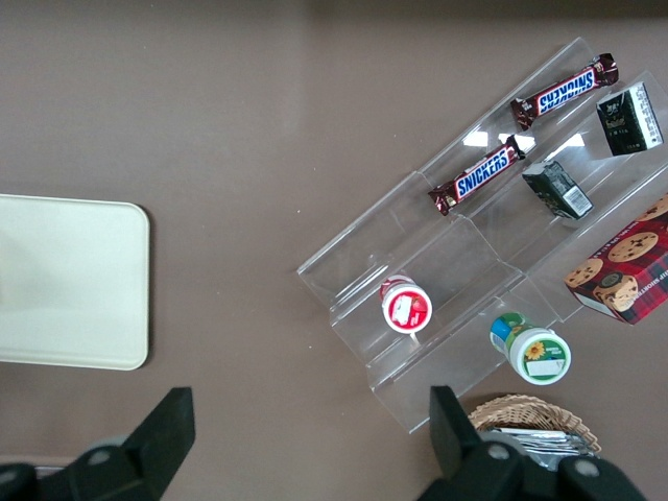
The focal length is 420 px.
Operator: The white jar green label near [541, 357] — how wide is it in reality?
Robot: ~4.5 cm
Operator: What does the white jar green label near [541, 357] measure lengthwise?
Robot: ~8.0 cm
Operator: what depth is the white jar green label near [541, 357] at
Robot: ~37.4 cm
